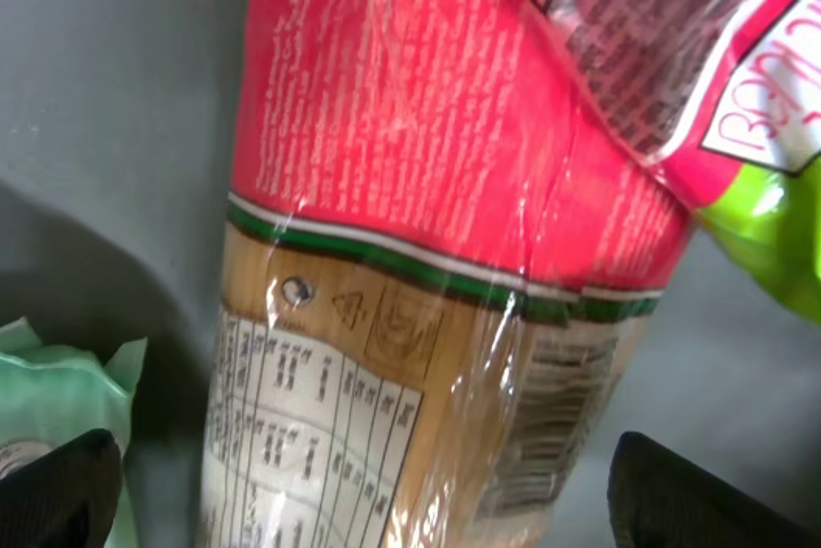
[request] Hey, can you tell me whether the barcode seen at (564,387) is closer to the camera or farther from it than the packet seen at (716,76)?
a) closer b) farther
[reply] b) farther
[request] Which is it in the photo: is the barcode seen at (564,387) up or down from the packet seen at (716,76)?
a) up b) down
[reply] b) down
[request] In this view, are the fingertips located to the right of the packet seen at (716,76)?
a) Yes b) No
[reply] b) No
[request] In this photo, is the barcode seen at (564,387) on the right or the left side of the gripper?
a) left b) right
[reply] b) right
